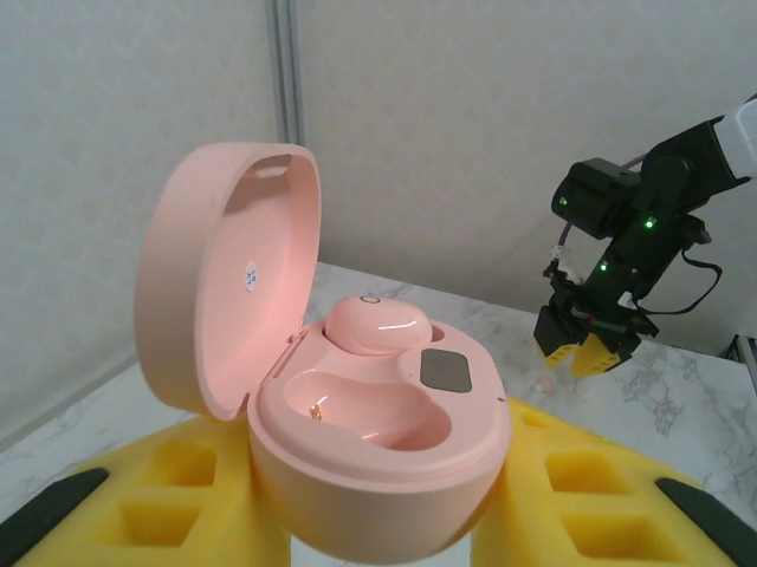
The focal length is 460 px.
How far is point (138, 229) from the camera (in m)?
0.59
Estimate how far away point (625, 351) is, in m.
0.48
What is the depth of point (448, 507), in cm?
6.4
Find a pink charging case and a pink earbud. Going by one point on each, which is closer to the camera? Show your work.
Pink charging case: at (385, 483), depth ≈ 6.1 cm
Pink earbud: at (363, 325), depth ≈ 9.0 cm
Depths: 6.1 < 9.0
Closer to the camera: pink charging case
